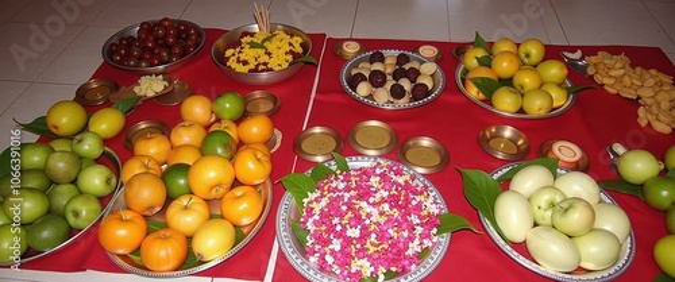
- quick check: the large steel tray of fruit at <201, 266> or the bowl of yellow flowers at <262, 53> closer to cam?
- The large steel tray of fruit
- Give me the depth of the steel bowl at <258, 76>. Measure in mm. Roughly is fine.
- 1219 mm
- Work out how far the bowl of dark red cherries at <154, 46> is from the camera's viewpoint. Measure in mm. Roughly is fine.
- 1304 mm
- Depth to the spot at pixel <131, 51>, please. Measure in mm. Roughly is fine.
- 1287 mm
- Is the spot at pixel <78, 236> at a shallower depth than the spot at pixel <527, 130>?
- Yes
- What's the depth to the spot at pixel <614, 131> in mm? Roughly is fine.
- 1129 mm
